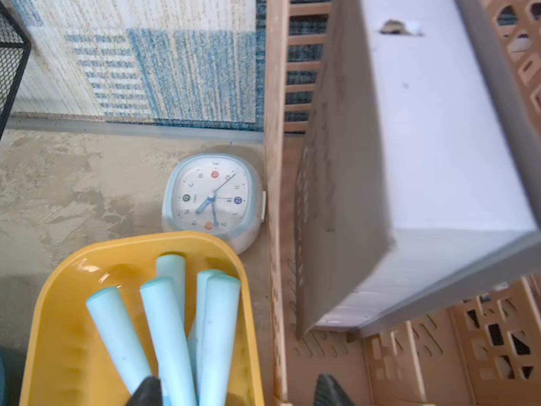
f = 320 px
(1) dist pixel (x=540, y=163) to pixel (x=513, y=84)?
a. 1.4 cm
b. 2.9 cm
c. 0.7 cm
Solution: b
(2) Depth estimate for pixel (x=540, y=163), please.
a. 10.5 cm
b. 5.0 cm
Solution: a
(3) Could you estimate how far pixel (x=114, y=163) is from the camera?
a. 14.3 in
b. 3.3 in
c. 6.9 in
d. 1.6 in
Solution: a
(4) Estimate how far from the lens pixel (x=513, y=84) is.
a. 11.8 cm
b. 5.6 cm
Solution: a
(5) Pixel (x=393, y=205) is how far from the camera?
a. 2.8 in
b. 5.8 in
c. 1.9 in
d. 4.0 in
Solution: d
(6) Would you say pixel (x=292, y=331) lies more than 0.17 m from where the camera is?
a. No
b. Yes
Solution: b
